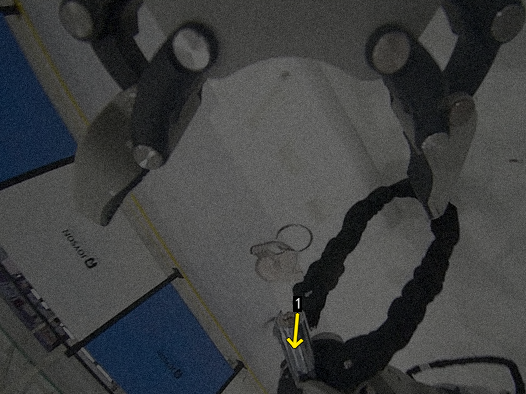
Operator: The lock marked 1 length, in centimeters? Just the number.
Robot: 4.1
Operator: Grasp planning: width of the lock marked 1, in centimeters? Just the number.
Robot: 1.8
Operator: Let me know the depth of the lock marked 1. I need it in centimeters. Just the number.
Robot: 15.5
